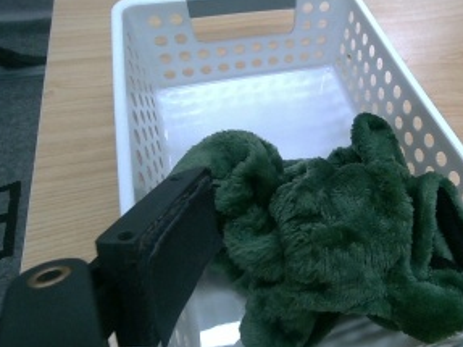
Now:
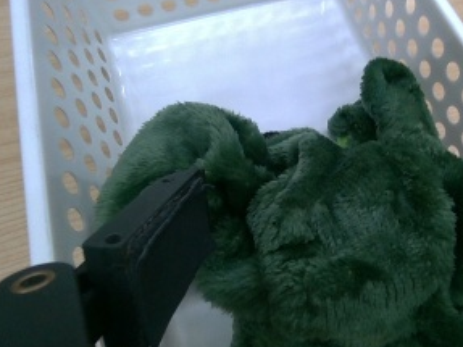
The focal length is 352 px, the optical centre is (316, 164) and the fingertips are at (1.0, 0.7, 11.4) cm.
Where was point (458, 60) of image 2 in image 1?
[421, 115]
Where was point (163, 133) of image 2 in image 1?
[210, 150]
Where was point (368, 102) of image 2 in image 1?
[356, 143]
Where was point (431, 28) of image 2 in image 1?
[402, 93]
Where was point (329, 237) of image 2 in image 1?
[327, 213]
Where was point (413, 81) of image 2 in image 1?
[390, 132]
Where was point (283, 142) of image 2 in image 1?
[293, 166]
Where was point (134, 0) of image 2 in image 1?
[181, 64]
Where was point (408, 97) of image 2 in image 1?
[386, 140]
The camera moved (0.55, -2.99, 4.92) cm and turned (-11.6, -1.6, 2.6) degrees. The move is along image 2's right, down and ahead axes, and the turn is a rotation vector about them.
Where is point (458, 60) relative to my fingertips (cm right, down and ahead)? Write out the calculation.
Match in image 1: (421, 115)
Lens distortion: small
Without the rotation = (421, 115) rotated by (11.6, 1.6, -2.6) degrees = (434, 33)
Parallax in y = 33 - 60 = -27 px
Pixels from centre = 33 - 164 = -131 px
Depth = (focal length * move down - pixels from centre * move ahead) / parallax = (352 * (-2.99) - (-131) * 4.92) / (-27) = (-1052.48 - (-644.52)) / (-27) = -407.96 / (-27) = 15.1 cm
Right of the camera = (x - centre x) * depth / focal length = (458 - 316) * 15.1 / 352 = 6.1 cm
Down from the camera = (y - centre y) * depth / focal length = (60 - 164) * 15.1 / 352 = -4.5 cm
From the fingertips = (right, down, depth) - fingertips = (6.1, -4.5, 15.1) - (1.0, 0.7, 11.4) = (5.1, -5.2, 3.7) cm
Is that point where the fingertips would close? no
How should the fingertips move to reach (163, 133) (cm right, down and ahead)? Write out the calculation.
Match in image 1: (210, 150)
Lens distortion: small
Without the rotation = (210, 150) rotated by (11.6, 1.6, -2.6) degrees = (216, 82)
Parallax in x = 216 - 163 = 53 px
Pixels from centre = 216 - 316 = -100 px
Depth = (focal length * move right - pixels from centre * move ahead) / parallax = (352 * 0.55 - (-100) * 4.92) / 53 = (193.6 - (-492)) / 53 = 685.6 / 53 = 12.9 cm
Right of the camera = (x - centre x) * depth / focal length = (163 - 316) * 12.9 / 352 = -5.6 cm
Down from the camera = (y - centre y) * depth / focal length = (133 - 164) * 12.9 / 352 = -1.1 cm
From the fingertips = (right, down, depth) - fingertips = (-5.6, -1.1, 12.9) - (1.0, 0.7, 11.4) = (-6.6, -1.8, 1.5) cm
Is that point where the fingertips would close? no
